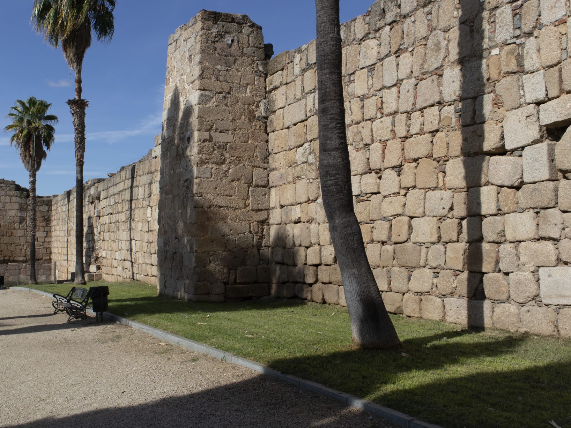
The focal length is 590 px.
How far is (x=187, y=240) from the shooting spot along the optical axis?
12338mm

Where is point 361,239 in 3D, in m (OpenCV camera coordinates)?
(0.87, 0.30, 6.93)

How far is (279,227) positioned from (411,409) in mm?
7918

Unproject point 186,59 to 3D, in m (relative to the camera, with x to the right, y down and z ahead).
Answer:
(-2.20, -3.43, 12.88)

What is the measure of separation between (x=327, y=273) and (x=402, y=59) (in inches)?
160

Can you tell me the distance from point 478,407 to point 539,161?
382 centimetres

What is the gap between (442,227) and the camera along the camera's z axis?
8.77 meters

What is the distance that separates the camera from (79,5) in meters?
19.0

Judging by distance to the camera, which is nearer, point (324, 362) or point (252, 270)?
point (324, 362)

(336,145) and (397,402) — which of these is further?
(336,145)

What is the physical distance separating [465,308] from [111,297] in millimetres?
9107

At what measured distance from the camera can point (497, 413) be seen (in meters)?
4.56

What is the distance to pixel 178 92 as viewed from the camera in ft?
43.1

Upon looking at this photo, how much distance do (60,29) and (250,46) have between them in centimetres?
951

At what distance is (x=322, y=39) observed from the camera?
7.08 metres

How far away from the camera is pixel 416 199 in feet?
30.1

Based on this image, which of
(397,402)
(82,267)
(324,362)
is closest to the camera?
(397,402)

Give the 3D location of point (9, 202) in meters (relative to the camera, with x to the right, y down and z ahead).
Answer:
(-16.70, -0.68, 34.39)

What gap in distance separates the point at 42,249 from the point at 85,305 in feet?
87.0

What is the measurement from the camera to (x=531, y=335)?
7.45 m

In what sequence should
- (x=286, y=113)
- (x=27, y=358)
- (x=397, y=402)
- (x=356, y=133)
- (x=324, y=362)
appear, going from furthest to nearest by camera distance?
(x=286, y=113) → (x=356, y=133) → (x=27, y=358) → (x=324, y=362) → (x=397, y=402)

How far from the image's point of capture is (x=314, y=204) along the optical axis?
1141 cm

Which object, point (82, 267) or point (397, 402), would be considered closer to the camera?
point (397, 402)
